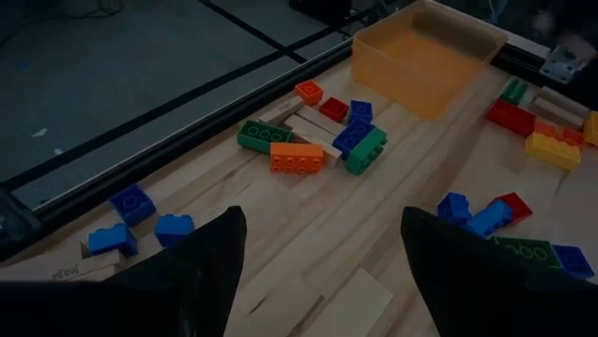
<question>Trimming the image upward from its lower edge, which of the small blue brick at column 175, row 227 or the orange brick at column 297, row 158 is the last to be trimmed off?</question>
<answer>the orange brick</answer>
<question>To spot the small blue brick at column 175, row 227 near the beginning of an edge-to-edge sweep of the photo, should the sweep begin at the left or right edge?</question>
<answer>left</answer>
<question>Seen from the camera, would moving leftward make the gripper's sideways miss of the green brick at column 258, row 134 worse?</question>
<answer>no</answer>
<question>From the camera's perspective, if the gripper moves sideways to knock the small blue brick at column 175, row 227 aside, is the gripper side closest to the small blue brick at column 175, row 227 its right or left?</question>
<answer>left</answer>
